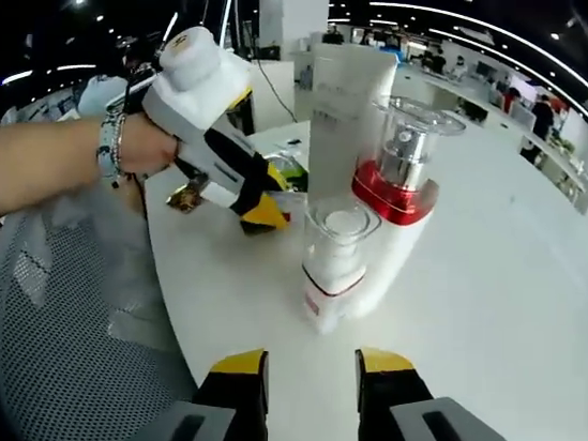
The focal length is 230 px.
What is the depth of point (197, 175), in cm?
15.6
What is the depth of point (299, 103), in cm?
263.6
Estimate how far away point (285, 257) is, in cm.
22.8
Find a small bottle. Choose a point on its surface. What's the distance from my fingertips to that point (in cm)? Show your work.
Where the fingertips would meet: at (331, 344), depth ≈ 12.8 cm
Small bottle: at (340, 222), depth ≈ 9.4 cm
Forward = object depth − fingertip depth = 9.4 − 12.8 = -3.4 cm
Right of the fingertips ≈ 0.0 cm
Down from the fingertips ≈ -6.8 cm
Distance = √(forward² + right² + down²) = √((-3.4)² + 0.0² + (-6.8)²) = 7.6 cm
